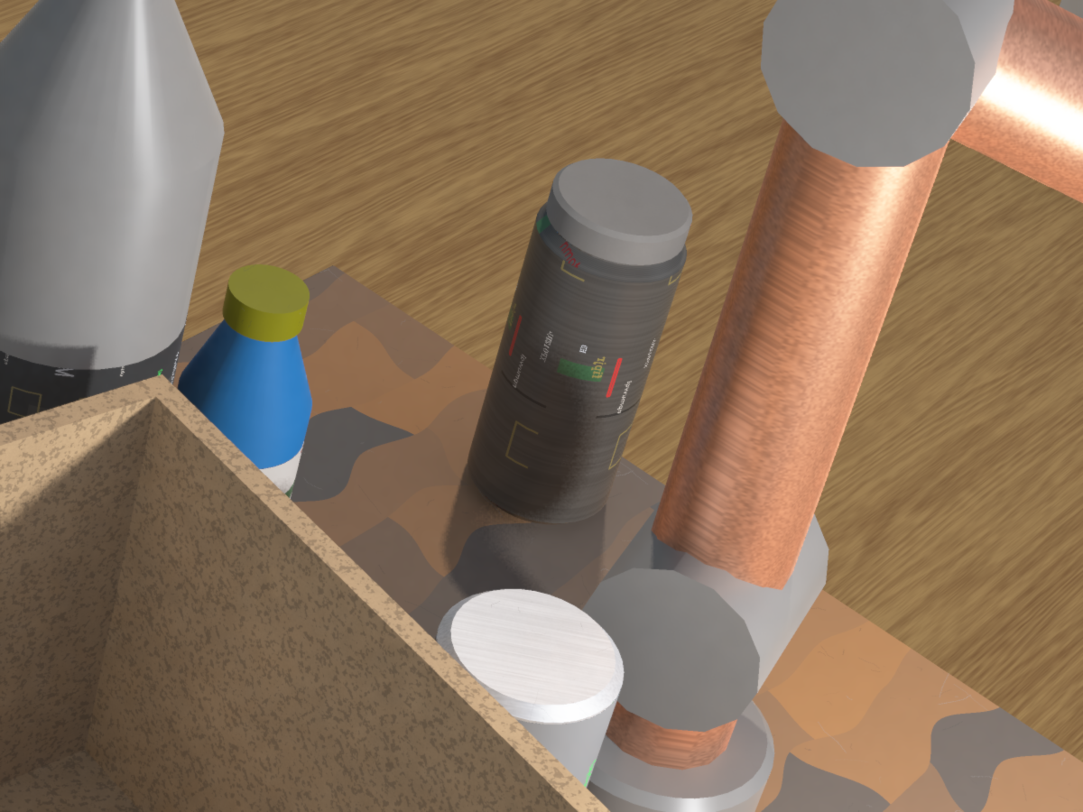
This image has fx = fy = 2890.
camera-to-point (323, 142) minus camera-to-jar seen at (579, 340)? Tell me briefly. Estimated 1.80 metres.
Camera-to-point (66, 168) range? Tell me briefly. Depth: 0.95 metres.
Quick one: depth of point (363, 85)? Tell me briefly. It's about 3.08 metres away.
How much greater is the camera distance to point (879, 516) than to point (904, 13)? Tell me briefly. Close to 1.81 metres.
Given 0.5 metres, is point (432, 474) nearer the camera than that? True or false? false
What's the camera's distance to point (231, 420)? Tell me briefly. 1.06 metres, roughly.
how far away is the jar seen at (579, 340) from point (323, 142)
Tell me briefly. That's roughly 1.83 metres.
